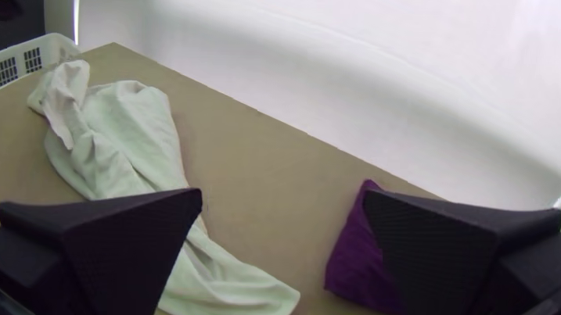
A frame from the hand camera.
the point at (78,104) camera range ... 36.0 cm.
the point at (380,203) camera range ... 9.5 cm.
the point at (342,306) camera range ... 29.2 cm.
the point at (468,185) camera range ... 53.8 cm.
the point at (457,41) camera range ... 39.7 cm.
